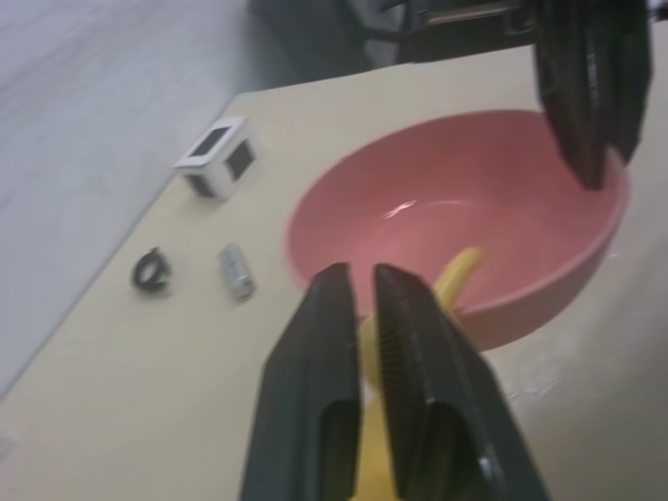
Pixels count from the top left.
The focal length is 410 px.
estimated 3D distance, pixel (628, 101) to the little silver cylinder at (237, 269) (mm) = 364
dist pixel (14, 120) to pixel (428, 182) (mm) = 560
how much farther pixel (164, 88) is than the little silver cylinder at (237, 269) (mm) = 265
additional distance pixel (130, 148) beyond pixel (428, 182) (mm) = 425
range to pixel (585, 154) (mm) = 148
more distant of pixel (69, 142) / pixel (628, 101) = pixel (69, 142)
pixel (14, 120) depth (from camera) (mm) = 517
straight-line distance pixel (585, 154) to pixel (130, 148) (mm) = 663
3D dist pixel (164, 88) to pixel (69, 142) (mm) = 197
